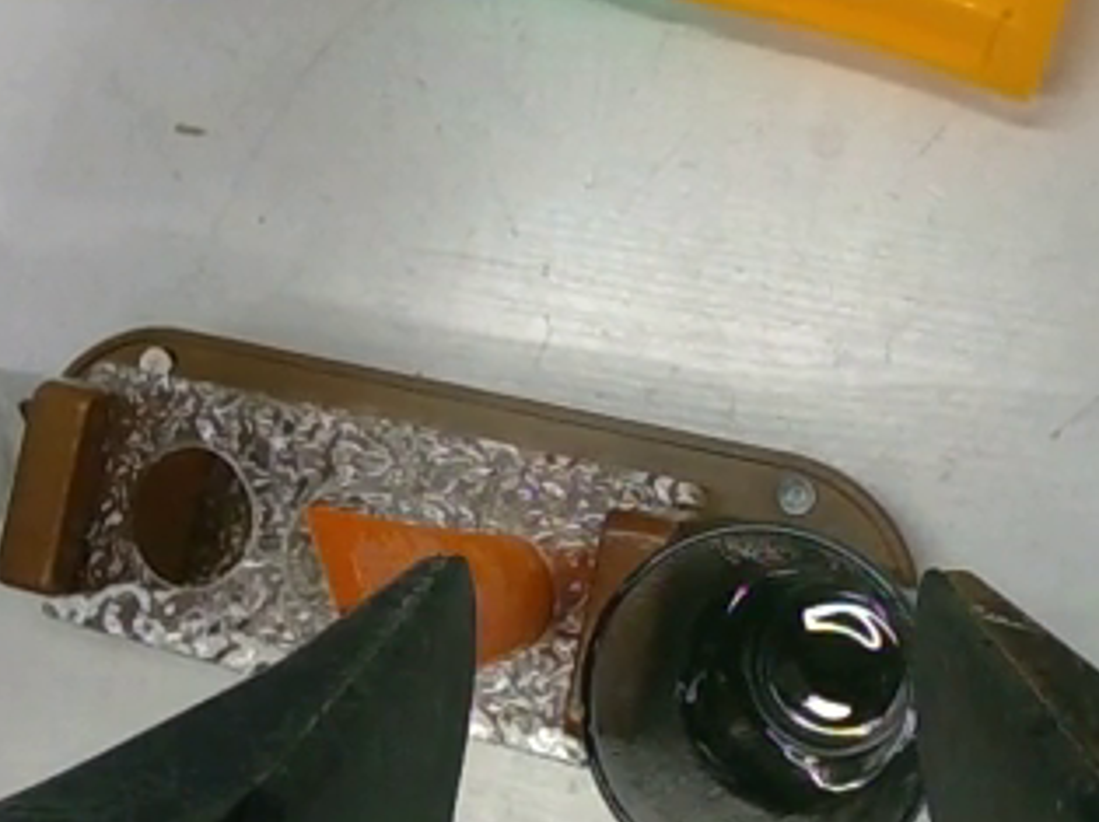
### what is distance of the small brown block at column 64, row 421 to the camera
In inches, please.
15.0 in

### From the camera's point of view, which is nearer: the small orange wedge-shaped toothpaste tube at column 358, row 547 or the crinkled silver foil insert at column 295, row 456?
the small orange wedge-shaped toothpaste tube

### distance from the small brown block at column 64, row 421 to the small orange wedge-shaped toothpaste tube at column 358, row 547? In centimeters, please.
14.8 cm

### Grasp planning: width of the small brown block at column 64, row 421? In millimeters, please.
23 mm

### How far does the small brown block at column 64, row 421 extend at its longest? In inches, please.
2.3 in

